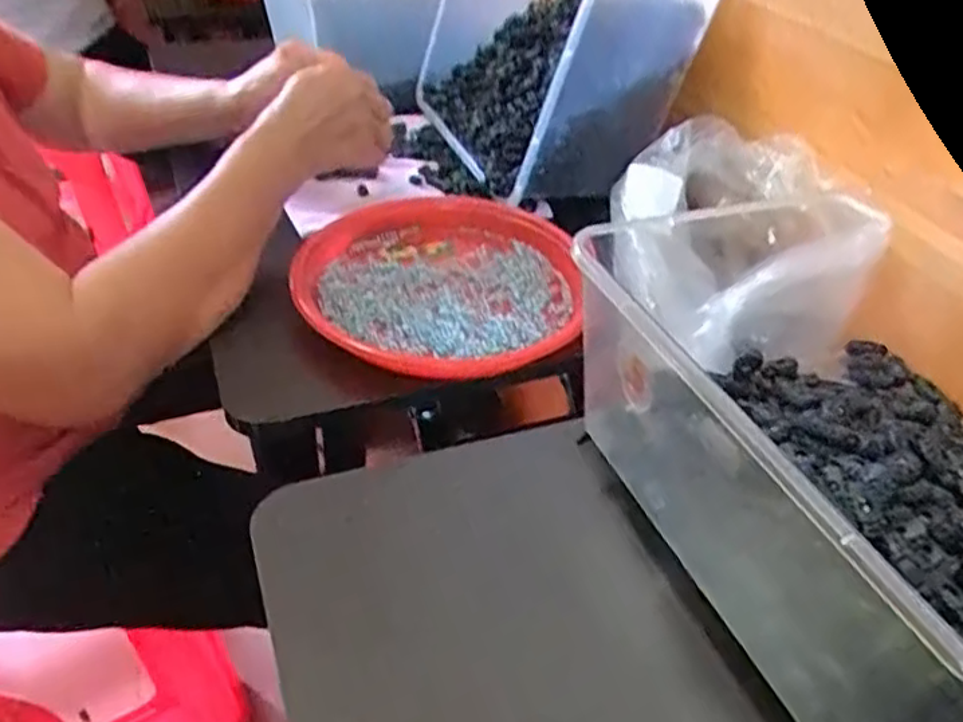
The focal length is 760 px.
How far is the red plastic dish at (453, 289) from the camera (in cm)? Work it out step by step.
Opposite edges: (289, 289), (582, 289)
Physical size ~ 24.4 cm
Apparent size = 582 - 289 = 293 px
Distance = focal length * physical size / apparent size = 760 * 24.4 / 293 = 63.3 cm
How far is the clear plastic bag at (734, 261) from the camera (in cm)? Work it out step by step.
Opposite edges: (614, 242), (888, 242)
Physical size ~ 21.8 cm
Apparent size = 888 - 614 = 274 px
Distance = focal length * physical size / apparent size = 760 * 21.8 / 274 = 60.5 cm
